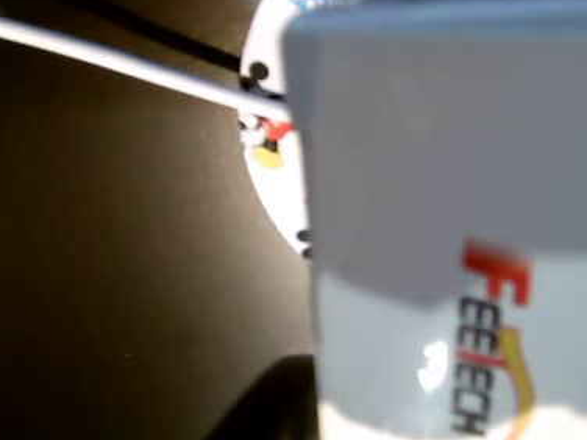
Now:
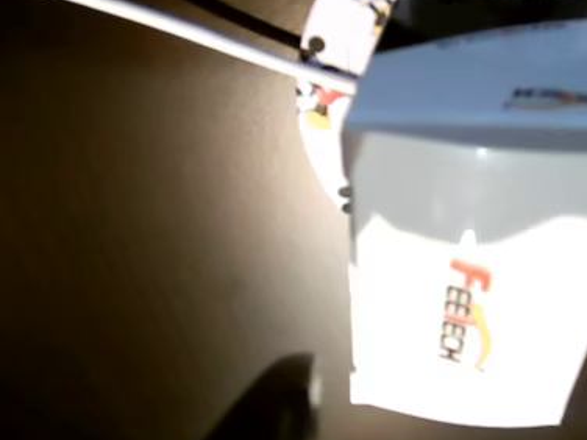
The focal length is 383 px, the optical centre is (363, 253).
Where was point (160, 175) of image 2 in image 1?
[93, 219]
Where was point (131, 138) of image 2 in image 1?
[57, 178]
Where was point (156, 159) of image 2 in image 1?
[88, 202]
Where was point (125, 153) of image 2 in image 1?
[52, 196]
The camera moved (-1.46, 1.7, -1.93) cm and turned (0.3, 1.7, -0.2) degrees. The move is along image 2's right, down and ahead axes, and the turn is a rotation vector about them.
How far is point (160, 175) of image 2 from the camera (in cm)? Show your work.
Same point in image 1: (93, 219)
Lens distortion: small
With the camera's turn undone = (93, 219) rotated by (-0.3, -1.7, 0.2) degrees = (76, 219)
Parallax in x = 76 - 160 = -84 px
Pixels from centre = 76 - 363 = -287 px
Depth = (focal length · move right - pixels from centre · move ahead) / parallax = (383 · (-1.46) - (-287) · (-1.93)) / (-84) = (-559.18 - 553.91) / (-84) = -1113.09 / (-84) = 13.3 cm
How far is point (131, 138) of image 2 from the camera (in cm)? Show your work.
Same point in image 1: (57, 178)
Lens distortion: small
With the camera's turn undone = (57, 178) rotated by (-0.3, -1.7, 0.2) degrees = (39, 177)
Parallax in x = 39 - 131 = -92 px
Pixels from centre = 39 - 363 = -324 px
Depth = (focal length · move right - pixels from centre · move ahead) / parallax = (383 · (-1.46) - (-324) · (-1.93)) / (-92) = (-559.18 - 625.32) / (-92) = -1184.5 / (-92) = 12.9 cm
